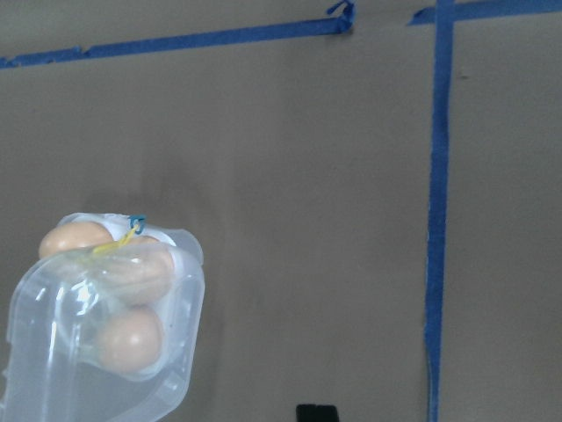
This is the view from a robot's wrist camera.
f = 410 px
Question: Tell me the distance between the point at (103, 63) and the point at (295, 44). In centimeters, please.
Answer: approx 15 cm

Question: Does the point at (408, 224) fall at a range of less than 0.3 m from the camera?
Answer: Yes.

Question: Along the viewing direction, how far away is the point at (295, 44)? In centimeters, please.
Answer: Roughly 26 cm from the viewpoint.

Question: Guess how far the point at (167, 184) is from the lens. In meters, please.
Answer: Roughly 0.30 m from the viewpoint.

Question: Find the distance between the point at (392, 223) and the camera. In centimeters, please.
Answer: 25 cm, roughly.

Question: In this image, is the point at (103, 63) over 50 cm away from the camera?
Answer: No.

